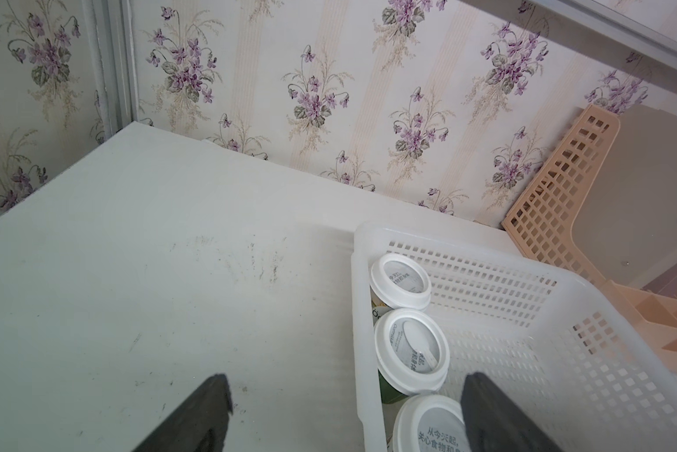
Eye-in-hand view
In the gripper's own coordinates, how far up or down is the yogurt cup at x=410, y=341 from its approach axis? 12.5 centimetres down
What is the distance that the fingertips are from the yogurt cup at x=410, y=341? roughly 18.9 centimetres
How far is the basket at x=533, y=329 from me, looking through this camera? roughly 41.3 centimetres
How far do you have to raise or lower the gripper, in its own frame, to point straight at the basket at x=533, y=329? 22.6 centimetres down
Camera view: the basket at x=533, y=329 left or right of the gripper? right
